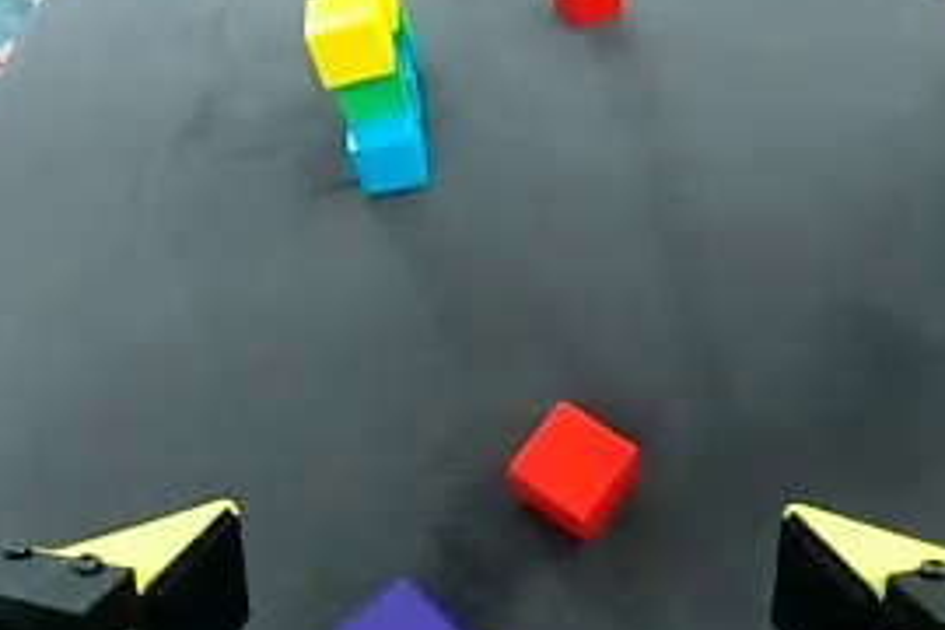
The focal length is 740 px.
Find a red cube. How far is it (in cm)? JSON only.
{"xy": [568, 474], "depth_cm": 22.4}
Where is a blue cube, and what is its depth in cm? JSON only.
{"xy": [390, 145], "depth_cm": 32.0}
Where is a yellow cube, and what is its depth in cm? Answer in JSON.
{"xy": [344, 22], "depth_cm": 28.1}
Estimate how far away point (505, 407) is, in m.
0.270
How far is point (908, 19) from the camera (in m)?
0.367
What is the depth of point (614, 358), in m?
0.275
